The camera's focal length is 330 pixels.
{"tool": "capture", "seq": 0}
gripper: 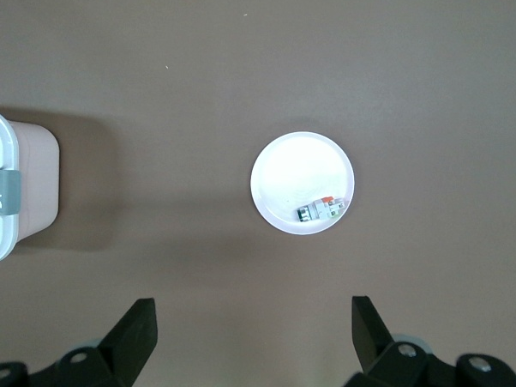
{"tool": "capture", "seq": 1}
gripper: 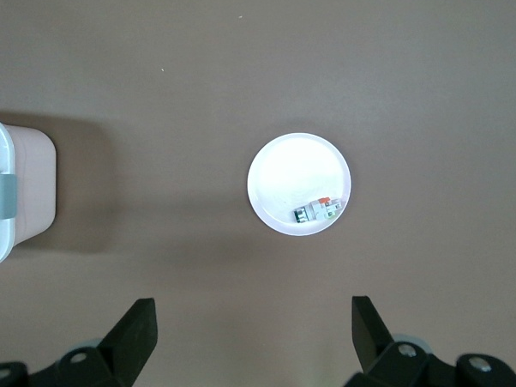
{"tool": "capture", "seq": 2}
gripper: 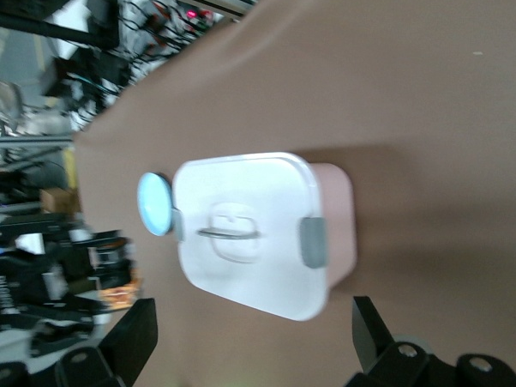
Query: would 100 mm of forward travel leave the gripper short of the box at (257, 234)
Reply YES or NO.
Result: YES
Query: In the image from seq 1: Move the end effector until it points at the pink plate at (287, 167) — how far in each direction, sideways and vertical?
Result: Move the gripper 35 mm right and 35 mm up.
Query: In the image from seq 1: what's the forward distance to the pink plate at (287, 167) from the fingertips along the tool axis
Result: 441 mm or so.
